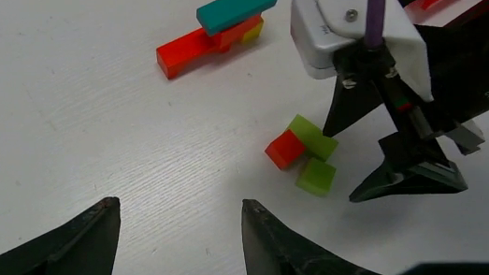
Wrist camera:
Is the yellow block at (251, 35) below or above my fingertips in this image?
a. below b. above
b
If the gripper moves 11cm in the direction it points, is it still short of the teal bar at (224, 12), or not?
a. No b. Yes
b
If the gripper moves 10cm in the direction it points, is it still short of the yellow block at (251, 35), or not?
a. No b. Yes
b
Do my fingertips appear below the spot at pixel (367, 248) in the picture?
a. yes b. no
b
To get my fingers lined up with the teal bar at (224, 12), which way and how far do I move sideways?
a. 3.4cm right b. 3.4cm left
a
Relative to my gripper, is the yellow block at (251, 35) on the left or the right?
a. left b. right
b
